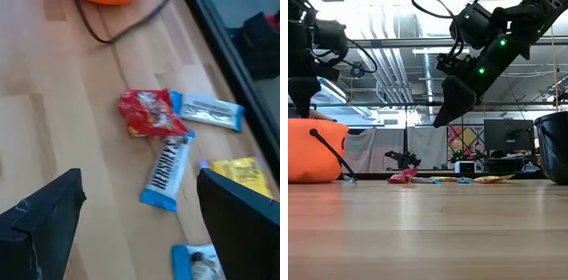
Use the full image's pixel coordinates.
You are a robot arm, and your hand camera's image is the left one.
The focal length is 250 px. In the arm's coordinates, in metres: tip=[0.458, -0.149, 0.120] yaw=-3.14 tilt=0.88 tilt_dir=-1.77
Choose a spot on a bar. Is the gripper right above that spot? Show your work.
Bar: at (168, 171)
Going straight down, the gripper lands at: (99, 226)
Gap right in the picture ≈ 0.063 m
Gap up in the picture ≈ 0.052 m
Picture right, in the arm's axes = (cos(yaw), sin(yaw)) = (cos(-3.14), sin(-3.14)) = (-1.000, -0.002)
Picture up, in the arm's axes = (-sin(yaw), cos(yaw)) = (0.002, -1.000)
Move = gap right · picture right + gap up · picture up = 0.063 · (-1.000, -0.002) + 0.052 · (0.002, -1.000) = (-0.063, -0.052) m
Target = tip + move = (0.458, -0.149) + (-0.063, -0.052) = (0.395, -0.201) m
Length of the move = √((-0.063)² + (-0.052)²) = 0.082 m
Lined up (within 0.02 m)? 0.082 ≥ 0.02, so no
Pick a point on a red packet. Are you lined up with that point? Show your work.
Red packet: at (145, 110)
Going straight down, the gripper lands at: (99, 226)
Gap right in the picture ≈ 0.038 m
Gap up in the picture ≈ 0.108 m
Picture right, in the arm's axes = (cos(yaw), sin(yaw)) = (cos(-3.14), sin(-3.14)) = (-1.000, -0.002)
Picture up, in the arm's axes = (-sin(yaw), cos(yaw)) = (0.002, -1.000)
Move = gap right · picture right + gap up · picture up = 0.038 · (-1.000, -0.002) + 0.108 · (0.002, -1.000) = (-0.038, -0.108) m
Target = tip + move = (0.458, -0.149) + (-0.038, -0.108) = (0.420, -0.257) m
Length of the move = √((-0.038)² + (-0.108)²) = 0.114 m
Lined up (within 0.02 m)? 0.114 ≥ 0.02, so no
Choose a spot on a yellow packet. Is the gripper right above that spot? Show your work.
Yellow packet: at (239, 173)
Going straight down, the gripper lands at: (99, 226)
Gap right in the picture ≈ 0.142 m
Gap up in the picture ≈ 0.058 m
Picture right, in the arm's axes = (cos(yaw), sin(yaw)) = (cos(-3.14), sin(-3.14)) = (-1.000, -0.002)
Picture up, in the arm's axes = (-sin(yaw), cos(yaw)) = (0.002, -1.000)
Move = gap right · picture right + gap up · picture up = 0.142 · (-1.000, -0.002) + 0.058 · (0.002, -1.000) = (-0.142, -0.058) m
Target = tip + move = (0.458, -0.149) + (-0.142, -0.058) = (0.316, -0.207) m
Length of the move = √((-0.142)² + (-0.058)²) = 0.153 m
Lined up (within 0.02 m)? 0.153 ≥ 0.02, so no
